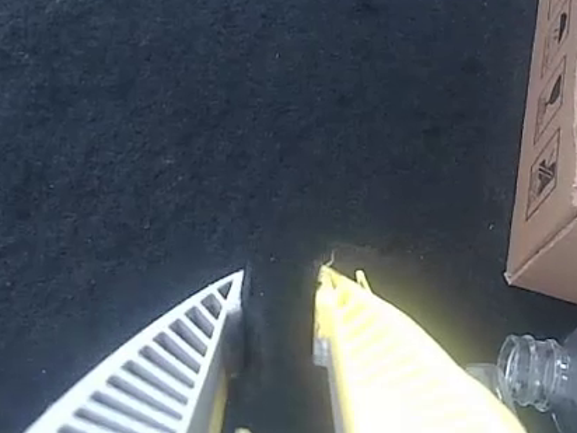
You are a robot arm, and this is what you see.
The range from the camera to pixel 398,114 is 242 mm.
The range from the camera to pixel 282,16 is 263 mm.
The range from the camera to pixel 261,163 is 228 mm.
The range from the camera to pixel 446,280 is 209 mm.
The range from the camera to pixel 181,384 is 102 mm.
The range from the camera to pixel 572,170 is 180 mm.
